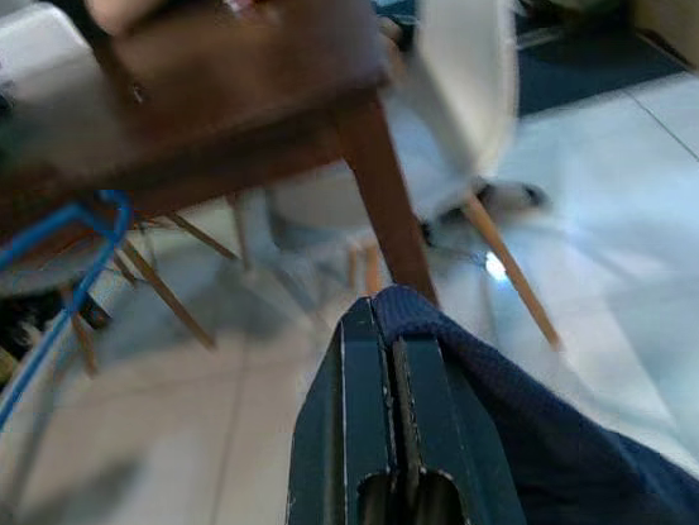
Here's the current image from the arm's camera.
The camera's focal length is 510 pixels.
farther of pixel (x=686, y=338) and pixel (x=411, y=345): Pixel (x=686, y=338)
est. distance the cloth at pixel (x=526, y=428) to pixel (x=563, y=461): 1 centimetre
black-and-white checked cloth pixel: No black-and-white checked cloth in this image
